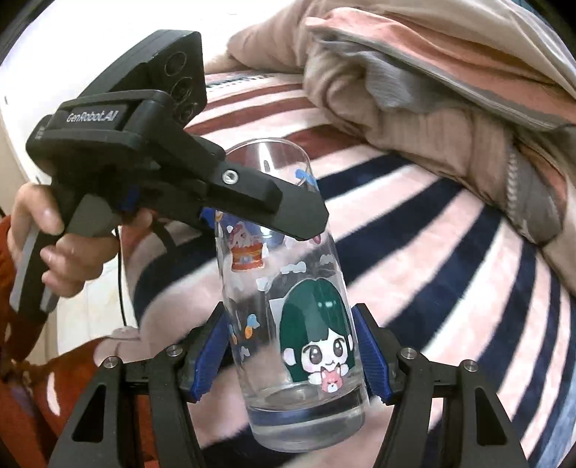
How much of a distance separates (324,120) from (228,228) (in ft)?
0.97

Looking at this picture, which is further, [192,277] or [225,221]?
[192,277]

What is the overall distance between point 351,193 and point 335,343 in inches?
6.05

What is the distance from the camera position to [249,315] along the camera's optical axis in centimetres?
9.1

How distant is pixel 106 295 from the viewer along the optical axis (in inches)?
28.75

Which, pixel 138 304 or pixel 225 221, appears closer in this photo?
pixel 225 221

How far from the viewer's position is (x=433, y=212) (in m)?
0.19

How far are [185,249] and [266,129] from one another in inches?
8.65

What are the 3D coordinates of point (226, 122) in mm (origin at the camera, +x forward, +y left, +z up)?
(332, 98, 182)

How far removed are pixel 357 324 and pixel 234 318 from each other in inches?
2.19

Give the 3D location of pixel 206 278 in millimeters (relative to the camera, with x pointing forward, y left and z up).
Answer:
(148, 56, -30)

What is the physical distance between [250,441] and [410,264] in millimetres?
158

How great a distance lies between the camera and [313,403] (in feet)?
0.23

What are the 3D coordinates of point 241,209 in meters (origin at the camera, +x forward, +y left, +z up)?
(0.080, 0.016, 0.009)

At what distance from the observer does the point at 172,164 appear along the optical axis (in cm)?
6.5

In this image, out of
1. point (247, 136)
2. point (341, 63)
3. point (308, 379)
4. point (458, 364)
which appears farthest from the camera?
point (247, 136)

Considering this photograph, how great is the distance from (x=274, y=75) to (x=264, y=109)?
395 millimetres

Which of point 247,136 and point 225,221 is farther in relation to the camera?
point 247,136

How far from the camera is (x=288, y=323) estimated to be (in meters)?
0.08

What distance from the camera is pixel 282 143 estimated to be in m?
0.13

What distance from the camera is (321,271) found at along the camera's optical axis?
0.10m

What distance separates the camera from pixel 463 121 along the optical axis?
19.1 cm

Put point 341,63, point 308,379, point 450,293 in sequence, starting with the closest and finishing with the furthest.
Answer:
point 308,379
point 450,293
point 341,63
